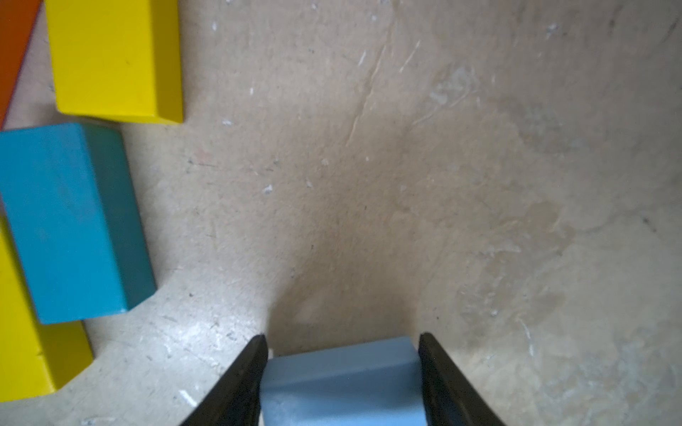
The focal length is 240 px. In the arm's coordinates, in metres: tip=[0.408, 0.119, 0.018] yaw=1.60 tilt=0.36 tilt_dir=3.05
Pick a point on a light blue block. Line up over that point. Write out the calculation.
Light blue block: pixel (341, 384)
Going straight down, the gripper lands at: (340, 349)
Error right in the image: about 0.000 m
Error up in the image: about -0.005 m
Image right, in the arm's axes = (cos(yaw), sin(yaw)) = (cos(1.60), sin(1.60)) = (-0.029, 1.000)
Image up, in the arm's axes = (-sin(yaw), cos(yaw)) = (-1.000, -0.029)
Move = error right * image right + error up * image up = 0.000 * (-0.029, 1.000) + (-0.005) * (-1.000, -0.029) = (0.005, 0.000) m
Goal = tip + move = (0.408, 0.119) + (0.005, 0.000) = (0.413, 0.119) m
Distance to move = sqrt(0.005^2 + 0.000^2) = 0.005 m
Lined up to begin with (within 0.02 m)? 0.005 < 0.02, so yes
